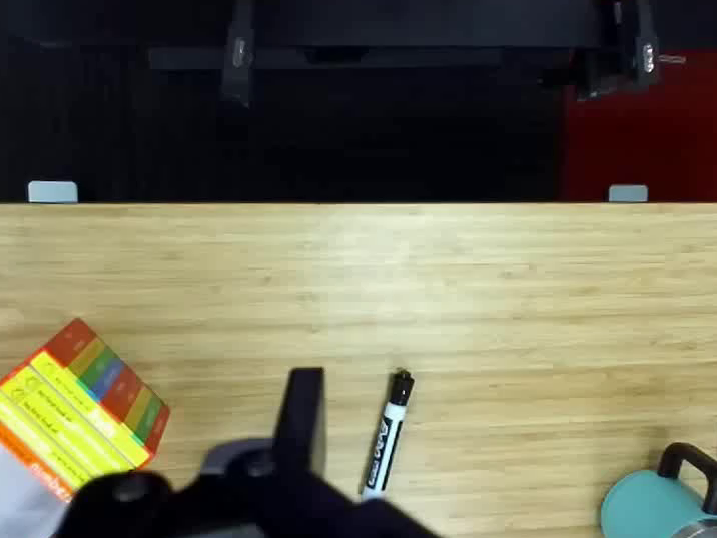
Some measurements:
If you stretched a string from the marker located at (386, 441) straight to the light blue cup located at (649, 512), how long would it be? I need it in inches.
Approximately 9.1 in.
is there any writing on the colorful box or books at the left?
yes, there is
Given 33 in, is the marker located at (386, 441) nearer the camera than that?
Yes.
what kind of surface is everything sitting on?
it's a light wooden tabletop with a visible grain.
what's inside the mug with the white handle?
the mug's handle is actually black, and you can't really see what's inside it.
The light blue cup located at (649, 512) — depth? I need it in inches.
Approximately 23.7 in.
